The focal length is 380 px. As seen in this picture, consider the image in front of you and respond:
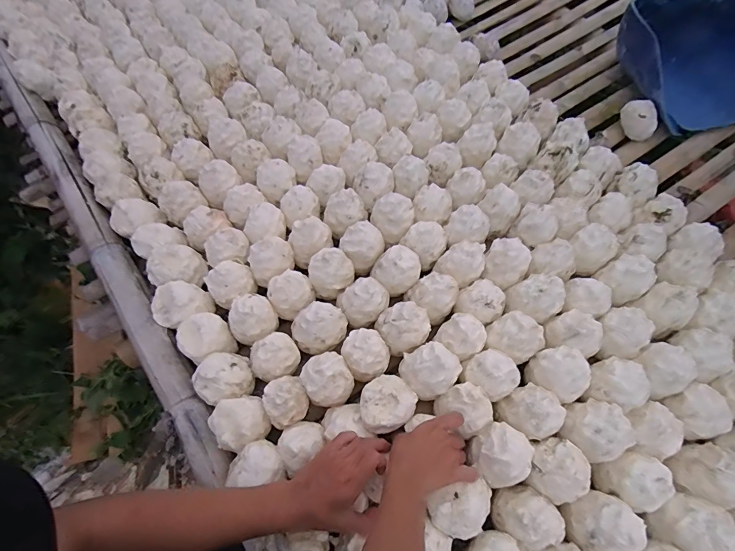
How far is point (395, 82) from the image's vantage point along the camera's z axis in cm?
91.7

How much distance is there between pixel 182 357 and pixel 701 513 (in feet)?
2.704

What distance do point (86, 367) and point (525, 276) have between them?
1547 millimetres

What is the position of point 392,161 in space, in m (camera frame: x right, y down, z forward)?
(0.055, -0.256, 0.845)

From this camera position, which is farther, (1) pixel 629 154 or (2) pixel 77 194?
(1) pixel 629 154

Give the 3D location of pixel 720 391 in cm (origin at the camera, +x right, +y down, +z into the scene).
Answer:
(57.0, 18.7, 61.1)

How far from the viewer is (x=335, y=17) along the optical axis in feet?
3.352

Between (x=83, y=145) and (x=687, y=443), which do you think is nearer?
(x=687, y=443)

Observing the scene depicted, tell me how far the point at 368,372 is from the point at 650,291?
52.2 centimetres

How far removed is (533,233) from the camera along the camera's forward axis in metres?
0.721

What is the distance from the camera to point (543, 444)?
57.1 cm

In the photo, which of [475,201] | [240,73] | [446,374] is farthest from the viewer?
[240,73]

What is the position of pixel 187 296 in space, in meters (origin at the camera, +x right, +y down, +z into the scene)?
(-0.326, 0.038, 0.685)

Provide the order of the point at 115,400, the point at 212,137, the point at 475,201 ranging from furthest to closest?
the point at 115,400 > the point at 212,137 > the point at 475,201

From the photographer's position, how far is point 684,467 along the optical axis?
1.883ft

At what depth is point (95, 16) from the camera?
3.534ft

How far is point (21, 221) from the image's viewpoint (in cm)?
151.5

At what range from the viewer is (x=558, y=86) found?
974mm

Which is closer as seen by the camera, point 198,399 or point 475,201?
point 198,399

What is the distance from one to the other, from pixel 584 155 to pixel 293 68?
2.335ft

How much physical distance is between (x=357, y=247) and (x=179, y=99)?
64.9 cm

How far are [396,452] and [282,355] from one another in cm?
24.3

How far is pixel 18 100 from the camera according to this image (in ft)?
3.125
